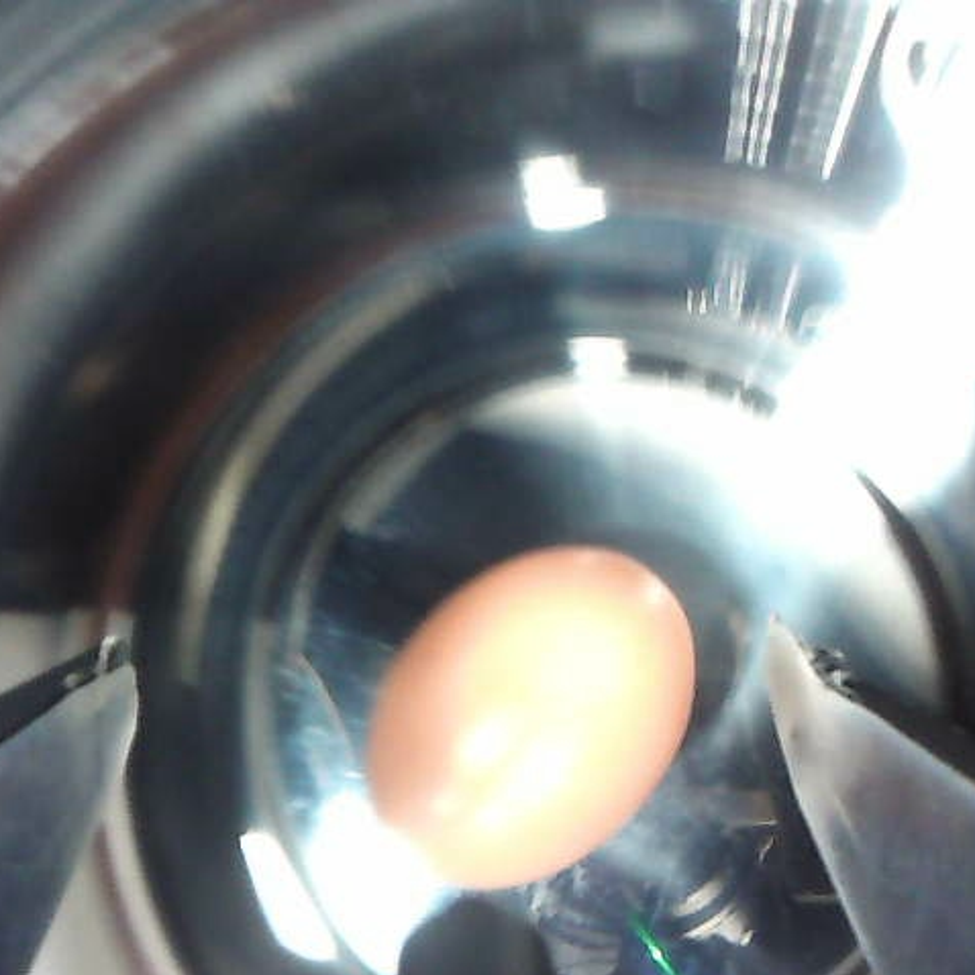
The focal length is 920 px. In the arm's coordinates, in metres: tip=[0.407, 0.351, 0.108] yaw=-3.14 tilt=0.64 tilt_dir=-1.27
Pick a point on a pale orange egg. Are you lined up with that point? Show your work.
Pale orange egg: at (535, 714)
Where the gripper would land, going straight down: (459, 664)
Offset right in the picture ~ 0.011 m
Offset up in the picture ~ -0.006 m
Picture right, in the arm's axes = (cos(yaw), sin(yaw)) = (cos(-3.14), sin(-3.14)) = (-1.000, -0.002)
Picture up, in the arm's axes = (-sin(yaw), cos(yaw)) = (0.002, -1.000)
Move = offset right * picture right + offset up * picture up = 0.011 * (-1.000, -0.002) + (-0.006) * (0.002, -1.000) = (-0.011, 0.006) m
Goal = tip + move = (0.407, 0.351) + (-0.011, 0.006) = (0.396, 0.357) m
Distance to move = sqrt((-0.011)**2 + 0.006**2) = 0.013 m
Lined up (within 0.02 m)? 0.013 < 0.02, so yes
